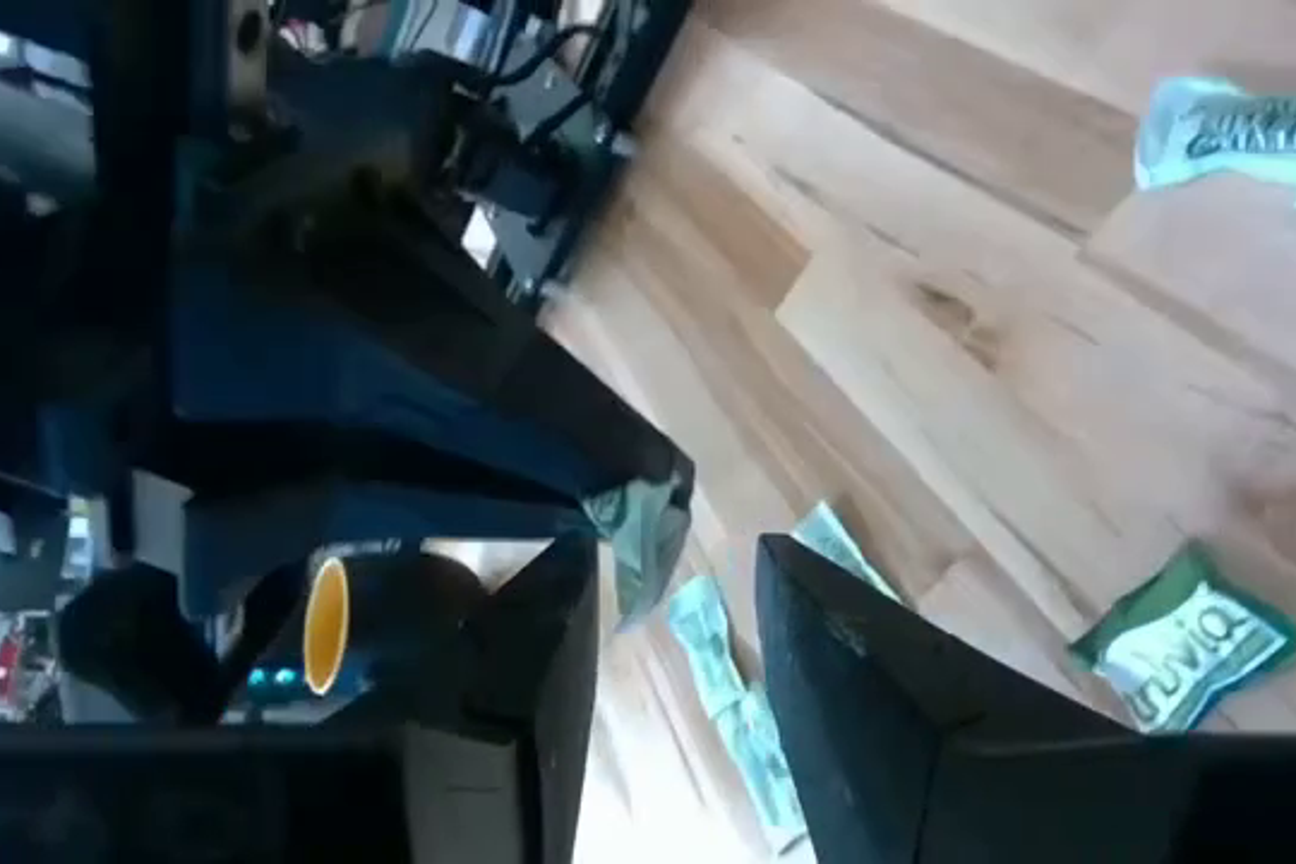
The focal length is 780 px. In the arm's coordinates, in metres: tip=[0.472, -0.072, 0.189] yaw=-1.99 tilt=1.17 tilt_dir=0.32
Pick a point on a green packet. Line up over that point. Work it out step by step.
Green packet: pixel (1191, 637)
Where the gripper would land: (1237, 656)
Offset right in the picture ≈ -0.008 m
Offset up in the picture ≈ 0.006 m
Picture right, in the arm's axes = (cos(yaw), sin(yaw)) = (cos(-1.99), sin(-1.99)) = (-0.407, -0.913)
Picture up, in the arm's axes = (-sin(yaw), cos(yaw)) = (0.913, -0.407)
Move = offset right * picture right + offset up * picture up = -0.008 * (-0.407, -0.913) + 0.006 * (0.913, -0.407) = (0.009, 0.005) m
Goal = tip + move = (0.472, -0.072) + (0.009, 0.005) = (0.481, -0.067) m
Length of the move = sqrt(0.009^2 + 0.005^2) = 0.010 m
Lined up before the move (within 0.02 m)? 0.010 < 0.02, so yes
